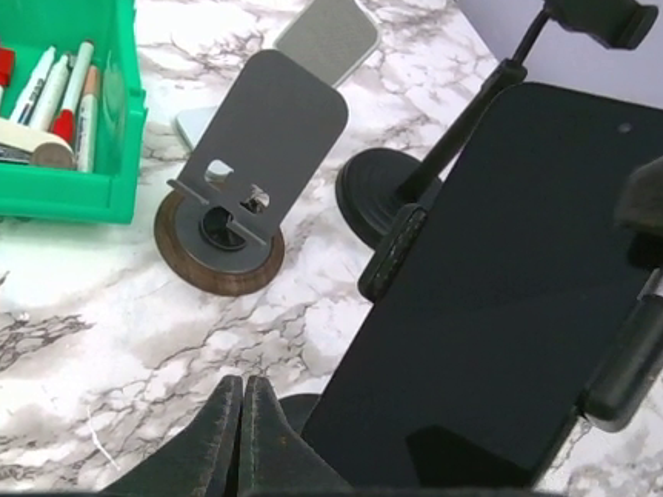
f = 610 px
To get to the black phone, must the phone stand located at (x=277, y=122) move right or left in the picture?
right
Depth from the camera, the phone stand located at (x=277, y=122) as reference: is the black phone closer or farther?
closer
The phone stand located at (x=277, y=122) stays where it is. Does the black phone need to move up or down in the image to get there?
up
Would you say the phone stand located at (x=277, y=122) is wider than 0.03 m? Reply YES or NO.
YES
